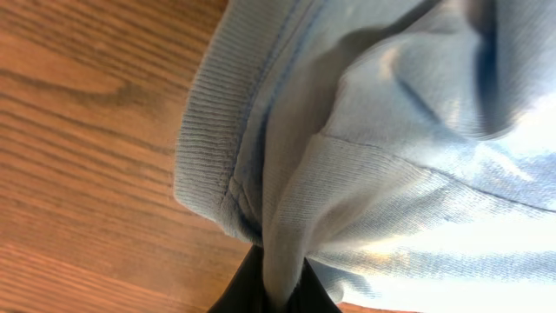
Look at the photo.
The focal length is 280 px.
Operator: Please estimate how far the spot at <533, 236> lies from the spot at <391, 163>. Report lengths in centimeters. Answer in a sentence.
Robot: Going straight from the spot at <533, 236> to the spot at <391, 163> covers 7.0 cm.
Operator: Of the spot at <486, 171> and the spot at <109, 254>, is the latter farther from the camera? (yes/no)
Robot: yes
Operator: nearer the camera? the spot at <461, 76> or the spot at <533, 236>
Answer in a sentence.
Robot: Between the spot at <533, 236> and the spot at <461, 76>, the nearer to the camera turns out to be the spot at <461, 76>.
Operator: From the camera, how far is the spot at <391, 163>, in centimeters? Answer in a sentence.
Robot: The spot at <391, 163> has a depth from the camera of 9.9 cm.
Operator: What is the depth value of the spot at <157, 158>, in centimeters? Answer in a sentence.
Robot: Measured from the camera, the spot at <157, 158> is 11.1 cm away.
